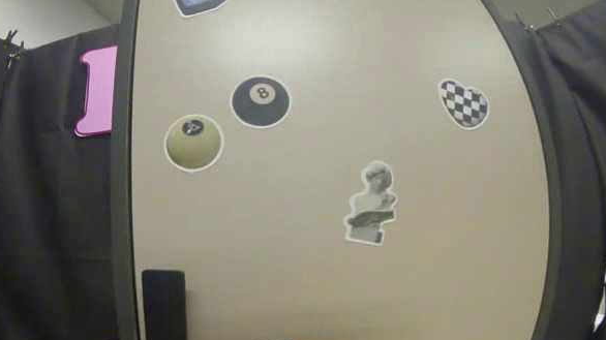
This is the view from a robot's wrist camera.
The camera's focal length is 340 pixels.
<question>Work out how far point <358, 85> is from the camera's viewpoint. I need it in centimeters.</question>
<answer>Somewhere near 25.1 cm.</answer>
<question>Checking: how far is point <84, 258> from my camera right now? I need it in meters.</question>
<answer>Close to 0.698 m.</answer>
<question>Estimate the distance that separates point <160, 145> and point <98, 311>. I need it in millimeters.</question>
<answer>Approximately 743 mm.</answer>
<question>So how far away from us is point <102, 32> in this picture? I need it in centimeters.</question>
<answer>About 96.8 cm from the camera.</answer>
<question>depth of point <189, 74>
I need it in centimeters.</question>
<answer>Somewhere near 24.9 cm.</answer>
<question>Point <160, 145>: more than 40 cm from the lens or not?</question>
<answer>nope</answer>
